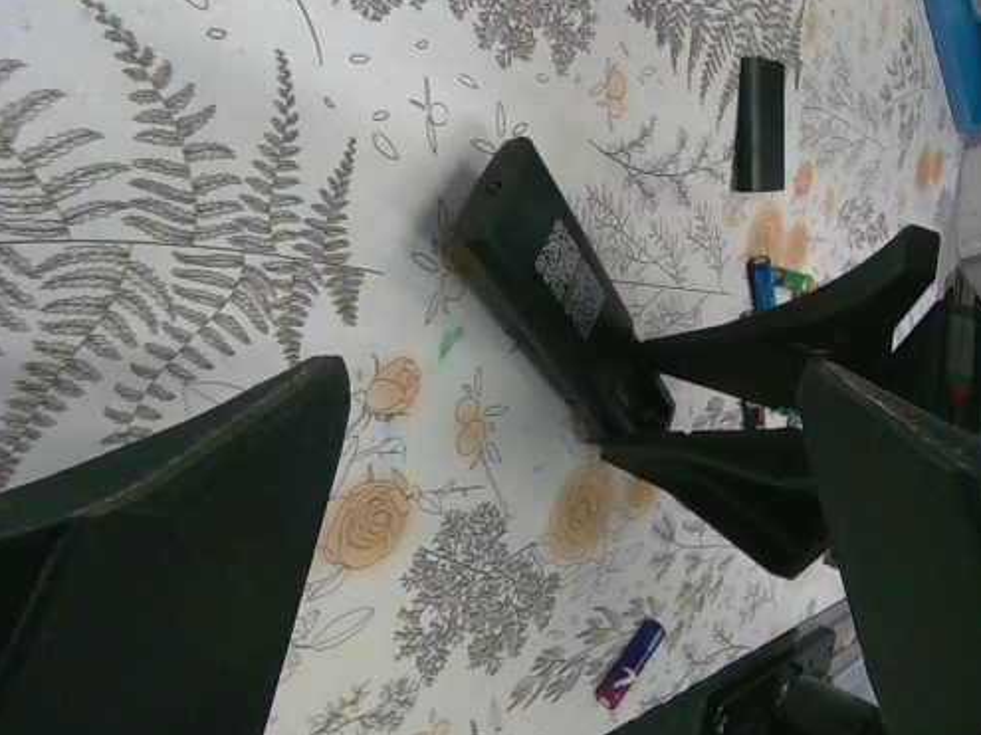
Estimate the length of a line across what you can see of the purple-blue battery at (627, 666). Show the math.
Real size: about 4.2 cm
Edge pixels: (602, 704), (657, 625)
Size in pixels = sqrt((657 - 602)^2 + (704 - 625)^2) = 96 px
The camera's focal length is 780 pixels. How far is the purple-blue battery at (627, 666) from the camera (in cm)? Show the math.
Distance from the camera = focal length * real size / size in pixels = 780 * 4.2 / 96 = 34.1 cm
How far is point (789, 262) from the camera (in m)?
0.429
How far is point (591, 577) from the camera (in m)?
0.319
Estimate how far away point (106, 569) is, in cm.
7.6
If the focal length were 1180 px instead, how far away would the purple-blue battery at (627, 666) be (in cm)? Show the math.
Distance from the camera = focal length * real size / size in pixels = 1180 * 4.2 / 96 = 51.6 cm
